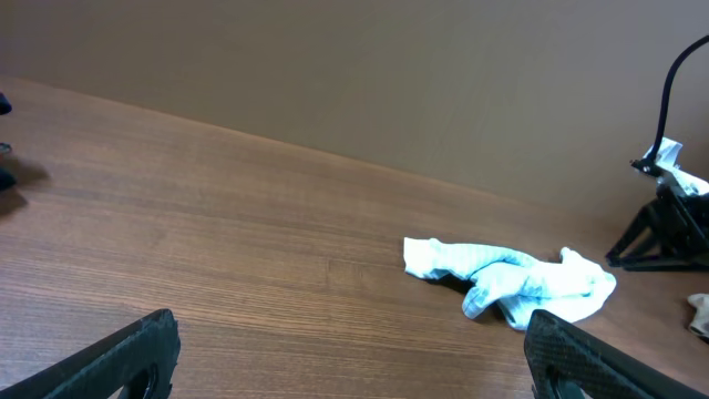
How far forward, along the gripper's axis, is the garment at (567, 287) from the tips of the jaws?
[a] 9.7 inches
[b] 22.1 inches
[c] 14.6 inches
[d] 33.5 inches
a
Lateral shift needed to align the end effector with the garment at (567, 287)?
[a] 9.4 inches right
[b] 9.4 inches left
a
